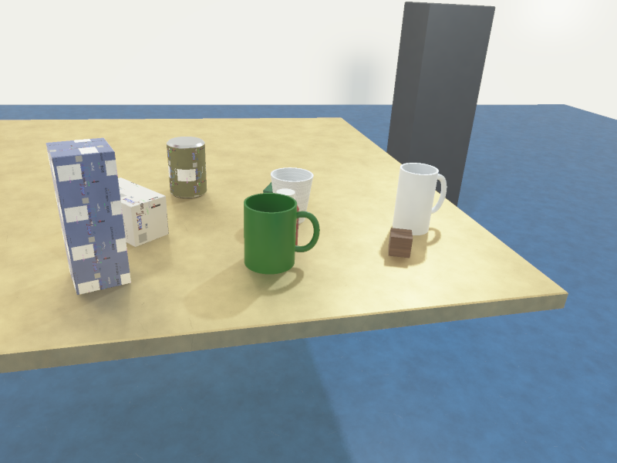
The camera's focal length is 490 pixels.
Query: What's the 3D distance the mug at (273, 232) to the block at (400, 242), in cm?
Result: 22.0 centimetres
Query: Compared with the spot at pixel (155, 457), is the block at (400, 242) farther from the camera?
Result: no
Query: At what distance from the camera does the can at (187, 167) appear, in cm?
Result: 95.8 centimetres
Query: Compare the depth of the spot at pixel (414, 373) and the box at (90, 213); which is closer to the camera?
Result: the box at (90, 213)
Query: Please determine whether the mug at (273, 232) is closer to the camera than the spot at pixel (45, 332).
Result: no
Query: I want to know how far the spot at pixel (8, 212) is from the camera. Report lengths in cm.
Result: 89.1 centimetres
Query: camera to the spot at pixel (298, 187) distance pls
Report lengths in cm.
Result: 86.3 centimetres
